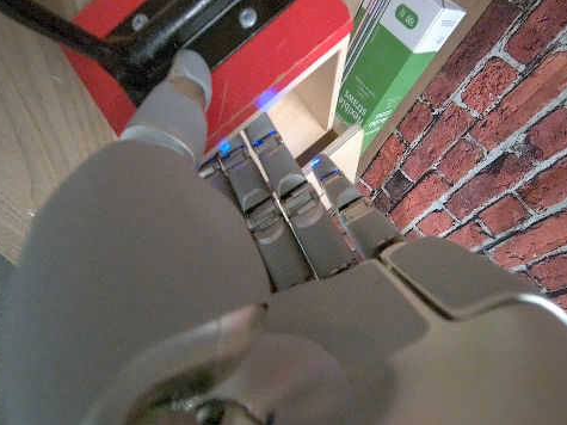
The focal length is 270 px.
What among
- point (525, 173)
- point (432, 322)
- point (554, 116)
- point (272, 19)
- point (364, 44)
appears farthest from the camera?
point (525, 173)

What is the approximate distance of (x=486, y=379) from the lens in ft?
0.148

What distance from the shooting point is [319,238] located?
0.110m

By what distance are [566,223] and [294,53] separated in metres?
0.667

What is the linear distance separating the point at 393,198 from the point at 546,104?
36.2 cm

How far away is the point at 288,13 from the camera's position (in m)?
0.124

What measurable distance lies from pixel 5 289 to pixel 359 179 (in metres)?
1.030

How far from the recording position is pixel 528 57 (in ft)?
1.552

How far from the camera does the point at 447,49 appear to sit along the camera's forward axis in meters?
0.517

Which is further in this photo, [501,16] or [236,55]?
[501,16]

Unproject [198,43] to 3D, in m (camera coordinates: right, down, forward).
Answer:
(-0.039, -0.071, 0.124)

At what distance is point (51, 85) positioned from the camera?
0.162 metres

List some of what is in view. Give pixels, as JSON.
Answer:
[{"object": "black handle", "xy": [165, 31]}]

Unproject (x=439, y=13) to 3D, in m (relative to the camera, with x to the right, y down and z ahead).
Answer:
(0.139, -0.162, 0.240)

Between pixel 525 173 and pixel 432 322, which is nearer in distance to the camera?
pixel 432 322

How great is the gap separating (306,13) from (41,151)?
19.3 cm

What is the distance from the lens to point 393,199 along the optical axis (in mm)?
779

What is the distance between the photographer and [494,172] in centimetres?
57.4
